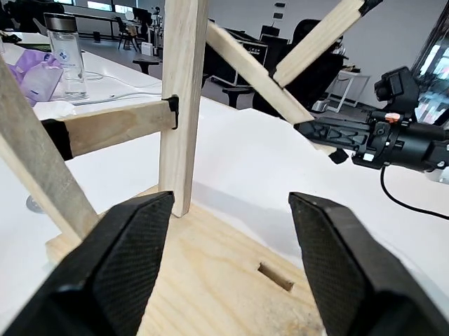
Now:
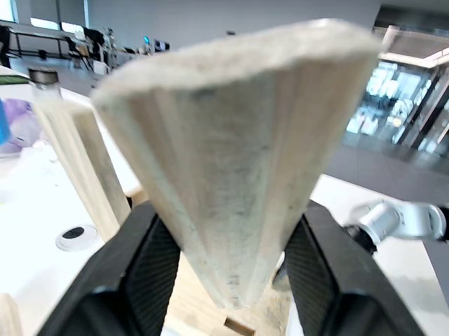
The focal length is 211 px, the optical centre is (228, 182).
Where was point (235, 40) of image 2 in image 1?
moved
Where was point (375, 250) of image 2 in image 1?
out of view
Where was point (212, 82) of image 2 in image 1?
moved
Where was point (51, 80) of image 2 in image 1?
[69, 28]
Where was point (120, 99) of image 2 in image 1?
moved
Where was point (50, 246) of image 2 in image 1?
[22, 204]
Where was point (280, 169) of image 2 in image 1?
moved
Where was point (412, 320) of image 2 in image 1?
on the gripper
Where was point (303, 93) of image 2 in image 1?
out of view
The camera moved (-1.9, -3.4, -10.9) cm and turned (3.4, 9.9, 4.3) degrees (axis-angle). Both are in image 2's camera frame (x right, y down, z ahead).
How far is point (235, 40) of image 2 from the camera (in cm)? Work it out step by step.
Match in image 1: it moved, so can't triangulate
Depth by eye ≈ 4.3 cm
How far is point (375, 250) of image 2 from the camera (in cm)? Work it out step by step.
Match in image 1: out of view, so can't triangulate
Depth by eye ≈ 30.0 cm
